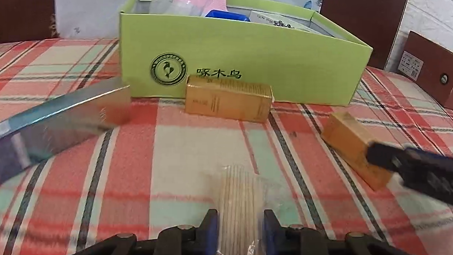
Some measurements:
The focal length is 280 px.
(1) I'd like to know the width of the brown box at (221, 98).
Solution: about 3.7cm
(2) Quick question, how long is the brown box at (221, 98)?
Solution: about 7.8cm
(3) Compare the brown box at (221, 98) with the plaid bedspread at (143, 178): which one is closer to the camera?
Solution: the plaid bedspread
